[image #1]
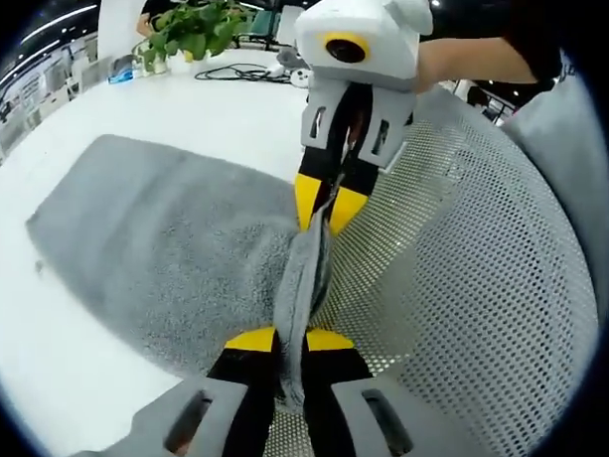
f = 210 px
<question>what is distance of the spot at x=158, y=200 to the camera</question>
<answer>15.5 centimeters.</answer>
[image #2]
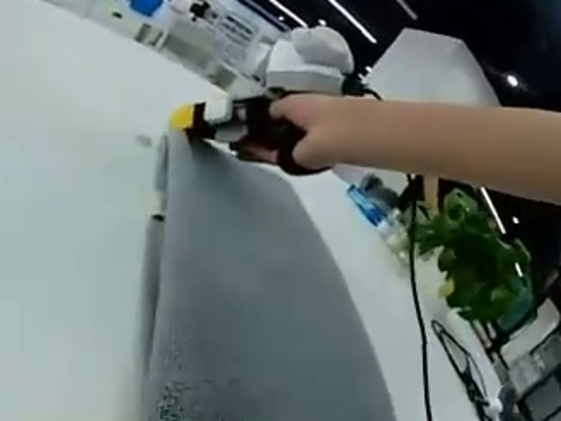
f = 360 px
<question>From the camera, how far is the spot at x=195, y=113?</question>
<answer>About 35.2 centimeters.</answer>
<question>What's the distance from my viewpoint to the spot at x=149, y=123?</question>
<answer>Approximately 38.3 centimeters.</answer>
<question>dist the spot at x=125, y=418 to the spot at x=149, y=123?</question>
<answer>~33.8 centimeters</answer>
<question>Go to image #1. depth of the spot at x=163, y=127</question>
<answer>Its depth is about 24.5 centimeters.</answer>
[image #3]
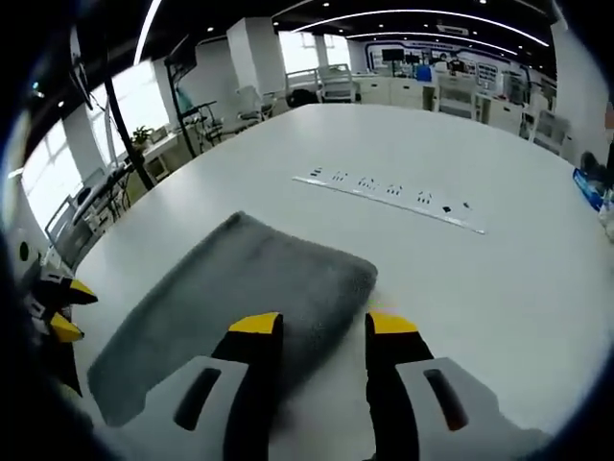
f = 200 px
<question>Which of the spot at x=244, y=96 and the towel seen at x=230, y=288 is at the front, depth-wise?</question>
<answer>The towel seen at x=230, y=288 is in front.</answer>
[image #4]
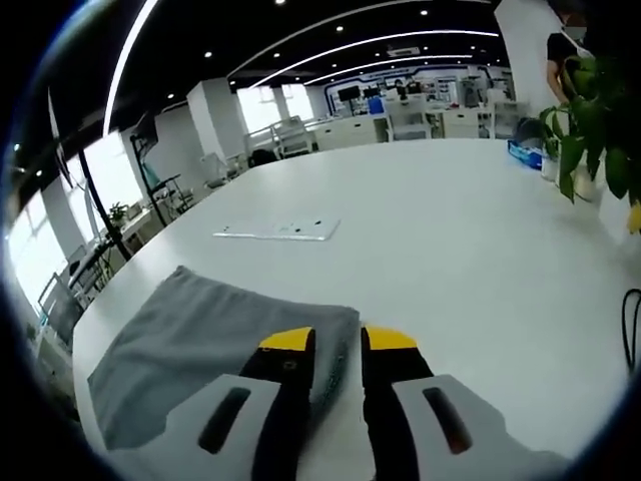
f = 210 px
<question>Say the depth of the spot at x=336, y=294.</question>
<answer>20.2 centimeters from the camera.</answer>
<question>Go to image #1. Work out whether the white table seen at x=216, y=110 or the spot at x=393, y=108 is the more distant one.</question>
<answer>My answer is the white table seen at x=216, y=110.</answer>
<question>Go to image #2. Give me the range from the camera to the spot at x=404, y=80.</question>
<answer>352.5 centimeters or so.</answer>
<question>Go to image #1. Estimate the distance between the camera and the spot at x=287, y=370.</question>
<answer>8.7 centimeters or so.</answer>
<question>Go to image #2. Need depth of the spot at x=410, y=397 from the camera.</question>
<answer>I'd estimate 33.6 centimeters.</answer>
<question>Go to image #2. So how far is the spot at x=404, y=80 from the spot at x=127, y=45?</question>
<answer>Somewhere around 339.2 centimeters.</answer>
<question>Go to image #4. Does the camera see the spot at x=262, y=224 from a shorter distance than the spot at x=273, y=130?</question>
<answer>yes</answer>
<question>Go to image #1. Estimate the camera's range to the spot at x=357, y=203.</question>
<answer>14.4 centimeters.</answer>
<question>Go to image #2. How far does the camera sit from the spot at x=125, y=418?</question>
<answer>11.0 centimeters from the camera.</answer>
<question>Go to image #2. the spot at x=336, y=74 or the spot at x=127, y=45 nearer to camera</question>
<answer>Looks like the spot at x=336, y=74.</answer>
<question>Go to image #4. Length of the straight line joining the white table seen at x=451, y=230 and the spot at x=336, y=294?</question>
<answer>It comes to 15.9 centimeters.</answer>
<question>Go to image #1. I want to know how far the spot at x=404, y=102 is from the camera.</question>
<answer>Roughly 11.5 centimeters.</answer>
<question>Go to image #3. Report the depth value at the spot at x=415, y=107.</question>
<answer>Maybe 184.1 centimeters.</answer>
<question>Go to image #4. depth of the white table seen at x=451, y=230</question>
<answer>Roughly 23.3 centimeters from the viewpoint.</answer>
